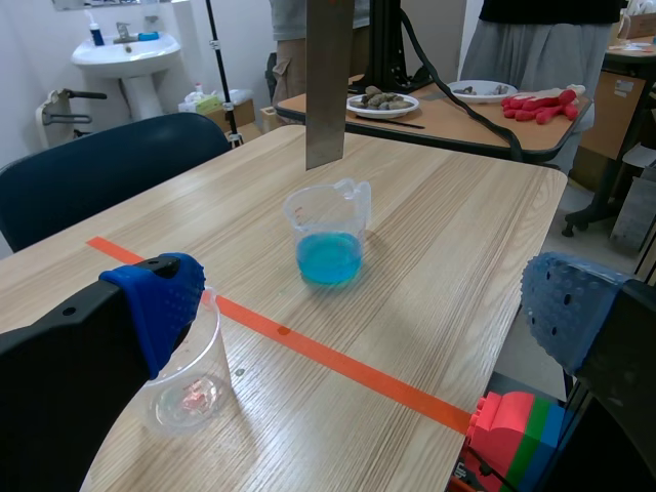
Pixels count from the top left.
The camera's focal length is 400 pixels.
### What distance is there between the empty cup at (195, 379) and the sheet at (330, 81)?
0.254 m

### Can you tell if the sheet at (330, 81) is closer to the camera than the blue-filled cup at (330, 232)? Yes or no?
yes

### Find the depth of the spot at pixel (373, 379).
0.348 m

